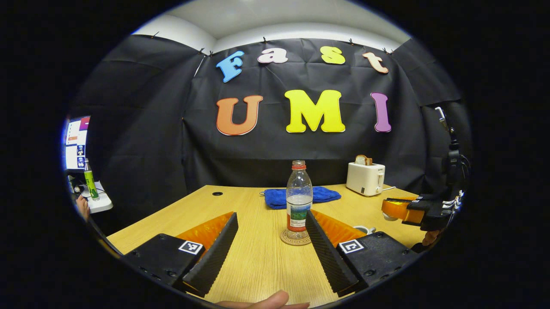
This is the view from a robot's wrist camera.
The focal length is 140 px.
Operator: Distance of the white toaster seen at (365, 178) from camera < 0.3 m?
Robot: No
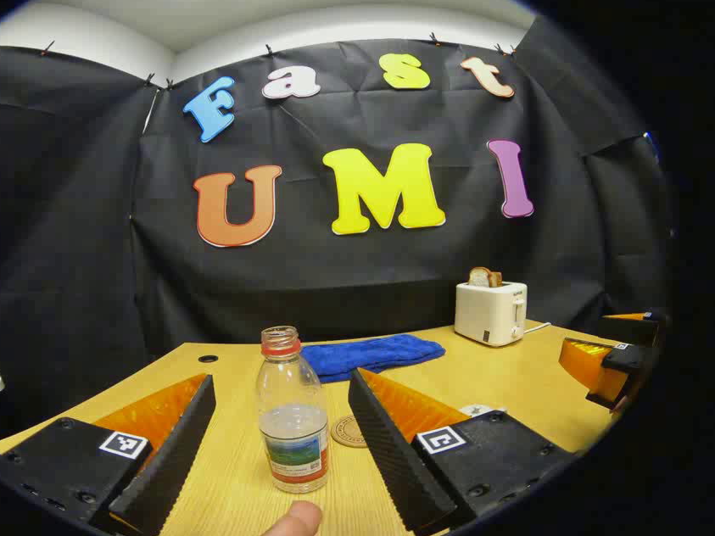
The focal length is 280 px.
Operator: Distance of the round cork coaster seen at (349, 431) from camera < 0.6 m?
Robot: Yes
